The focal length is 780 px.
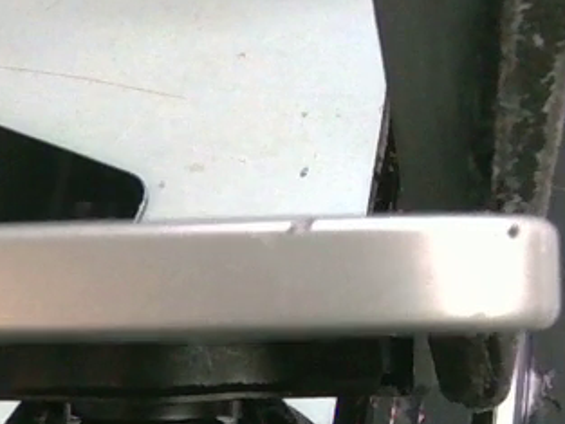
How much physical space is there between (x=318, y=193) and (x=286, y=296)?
31.2 centimetres

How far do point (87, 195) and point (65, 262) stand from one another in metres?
0.310

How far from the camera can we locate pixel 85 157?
355 mm

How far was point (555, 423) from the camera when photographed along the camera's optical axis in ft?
1.028

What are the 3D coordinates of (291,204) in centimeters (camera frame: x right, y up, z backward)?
(0.3, 0.3, -35.6)

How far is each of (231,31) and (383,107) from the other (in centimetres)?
8.4

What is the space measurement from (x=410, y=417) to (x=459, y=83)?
0.255m

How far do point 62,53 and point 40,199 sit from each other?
0.085 m

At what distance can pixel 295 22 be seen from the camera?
0.400 m

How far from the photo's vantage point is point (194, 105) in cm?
37.7

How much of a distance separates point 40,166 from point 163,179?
0.188 ft

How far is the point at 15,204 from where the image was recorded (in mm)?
343

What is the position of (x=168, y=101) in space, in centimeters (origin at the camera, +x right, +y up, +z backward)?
(-5.6, 5.3, -37.8)

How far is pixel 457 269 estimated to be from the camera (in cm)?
4.9

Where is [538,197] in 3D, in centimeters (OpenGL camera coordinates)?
(2.4, 0.1, -8.0)

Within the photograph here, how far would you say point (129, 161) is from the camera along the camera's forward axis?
0.363m

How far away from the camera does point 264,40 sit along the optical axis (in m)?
0.395

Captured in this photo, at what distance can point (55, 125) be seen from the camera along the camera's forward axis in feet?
1.212
